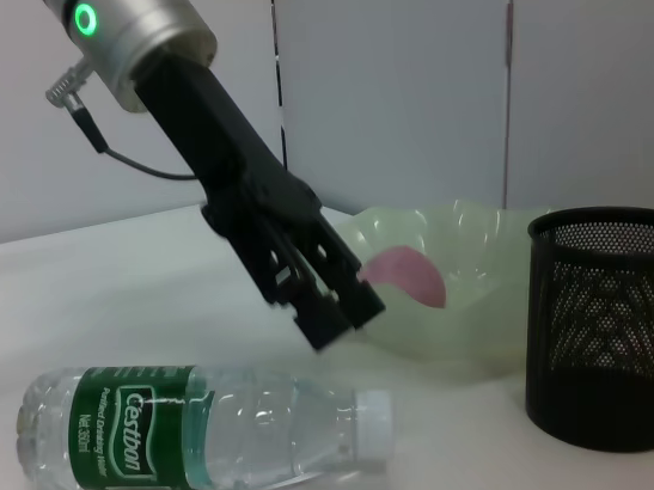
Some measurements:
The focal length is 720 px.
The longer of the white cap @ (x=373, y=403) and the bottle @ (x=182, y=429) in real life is the bottle.
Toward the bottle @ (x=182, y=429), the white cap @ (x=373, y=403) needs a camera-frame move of 0.089 m left, 0.009 m down and 0.017 m back.
